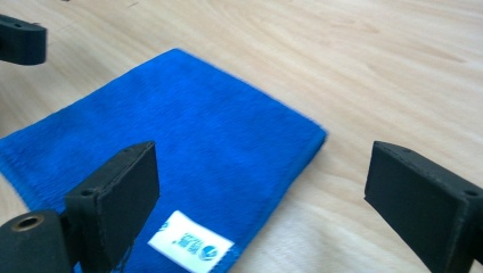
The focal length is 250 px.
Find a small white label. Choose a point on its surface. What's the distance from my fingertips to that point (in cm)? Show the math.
Where the fingertips would meet: pixel (260, 150), depth: about 11.2 cm
Small white label: pixel (195, 247), depth: about 11.7 cm
Ahead = object depth - fingertip depth = 11.7 - 11.2 = 0.5 cm
Right of the fingertips: about -3.0 cm
Down from the fingertips: about 4.6 cm
Distance = sqrt(ahead^2 + right^2 + down^2) = sqrt(0.5^2 + (-3.0)^2 + 4.6^2) = 5.5 cm
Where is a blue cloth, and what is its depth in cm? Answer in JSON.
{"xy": [237, 145], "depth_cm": 14.9}
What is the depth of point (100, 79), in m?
0.220
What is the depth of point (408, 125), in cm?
17.0
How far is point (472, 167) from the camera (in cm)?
14.9
